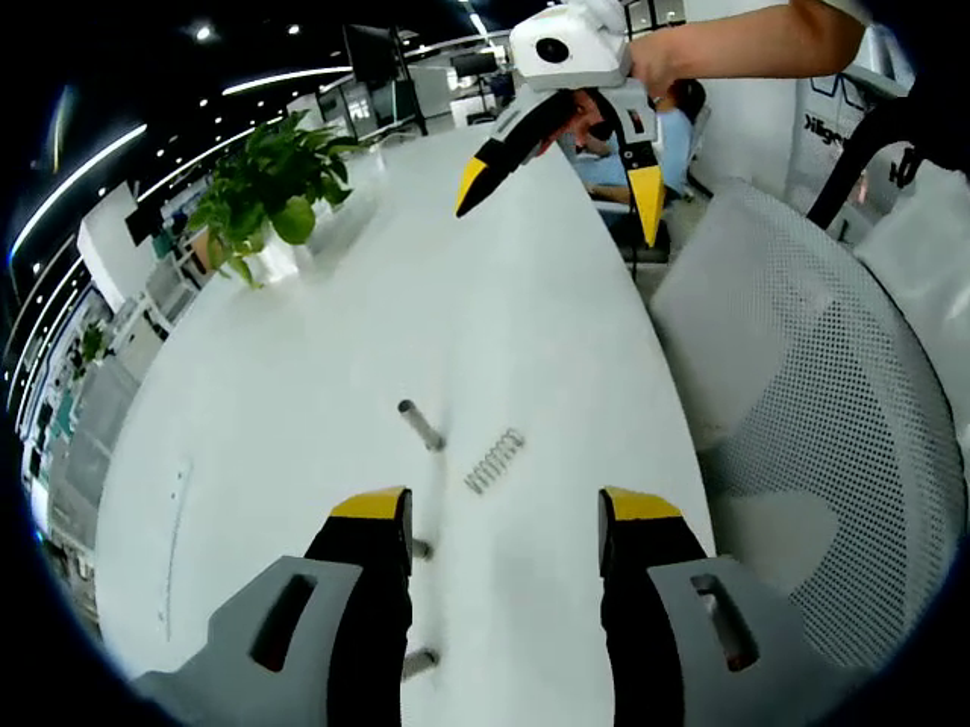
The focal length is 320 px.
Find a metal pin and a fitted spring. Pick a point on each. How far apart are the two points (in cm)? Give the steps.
Metal pin: pixel (432, 439), depth ≈ 23.1 cm
Fitted spring: pixel (493, 465), depth ≈ 22.4 cm
Difference across the image ≈ 4.8 cm
Depth difference = 23.1 − 22.4 = 0.7 cm
Straight-line distance = √(difference across the image² + depth difference²) = √(4.8² + 0.7²) = 4.9 cm
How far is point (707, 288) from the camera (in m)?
0.227
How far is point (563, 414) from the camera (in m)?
0.242
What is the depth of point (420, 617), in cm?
15.5
